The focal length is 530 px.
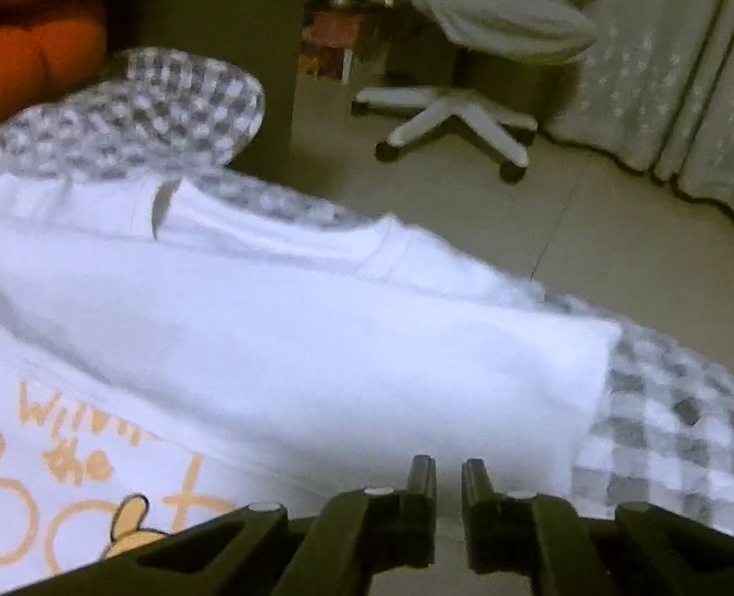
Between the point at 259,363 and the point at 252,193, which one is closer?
the point at 259,363

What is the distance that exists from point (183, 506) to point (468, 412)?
11.2 cm

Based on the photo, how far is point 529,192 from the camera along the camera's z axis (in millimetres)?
1298

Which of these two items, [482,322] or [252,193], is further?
[252,193]

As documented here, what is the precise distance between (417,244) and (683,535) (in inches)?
8.31

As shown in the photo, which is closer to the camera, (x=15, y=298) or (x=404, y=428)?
(x=404, y=428)

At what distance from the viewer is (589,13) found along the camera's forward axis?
1.34m

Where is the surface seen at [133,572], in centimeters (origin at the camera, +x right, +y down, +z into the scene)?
(-3.5, 3.8, 6.3)

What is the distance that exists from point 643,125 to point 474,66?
56.3cm

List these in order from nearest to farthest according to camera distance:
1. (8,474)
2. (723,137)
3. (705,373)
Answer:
(8,474) < (705,373) < (723,137)

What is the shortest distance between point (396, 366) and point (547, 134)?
1591 millimetres

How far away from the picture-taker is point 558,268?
1050 mm

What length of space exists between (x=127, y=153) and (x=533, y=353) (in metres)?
0.32

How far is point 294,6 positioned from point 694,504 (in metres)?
0.67

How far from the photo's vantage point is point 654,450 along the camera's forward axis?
0.20 meters

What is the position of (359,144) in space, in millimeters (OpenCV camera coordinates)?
(-26, -408, 1363)

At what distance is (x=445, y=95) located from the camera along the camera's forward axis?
54.46 inches

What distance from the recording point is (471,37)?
40.73 inches

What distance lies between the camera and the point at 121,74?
0.56 m

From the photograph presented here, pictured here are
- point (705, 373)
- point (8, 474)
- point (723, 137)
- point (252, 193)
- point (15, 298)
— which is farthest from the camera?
point (723, 137)

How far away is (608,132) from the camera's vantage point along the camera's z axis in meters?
1.51

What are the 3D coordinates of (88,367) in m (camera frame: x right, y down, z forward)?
(-0.119, 0.026, 0.199)

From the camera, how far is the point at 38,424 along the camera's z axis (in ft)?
0.57
